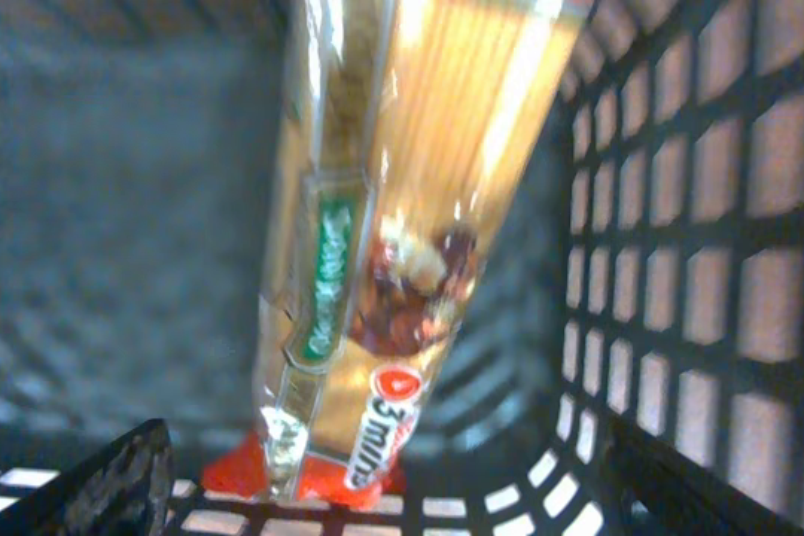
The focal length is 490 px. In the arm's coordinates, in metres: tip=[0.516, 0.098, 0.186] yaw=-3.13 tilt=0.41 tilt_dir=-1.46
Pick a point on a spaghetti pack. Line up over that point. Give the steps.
Spaghetti pack: pixel (422, 76)
Where the gripper would land: (405, 327)
Gap right in the image ~ 0.007 m
Gap up in the image ~ 0.078 m
Image right, in the arm's axes = (cos(yaw), sin(yaw)) = (cos(-3.13), sin(-3.13)) = (-1.000, -0.012)
Image up, in the arm's axes = (-sin(yaw), cos(yaw)) = (0.012, -1.000)
Move = gap right * image right + gap up * image up = 0.007 * (-1.000, -0.012) + 0.078 * (0.012, -1.000) = (-0.006, -0.078) m
New position = tip + move = (0.516, 0.098) + (-0.006, -0.078) = (0.510, 0.020) m
Distance to move = sqrt((-0.006)**2 + (-0.078)**2) = 0.078 m
Lined up to begin with (within 0.02 m)? 0.078 >= 0.02, so no
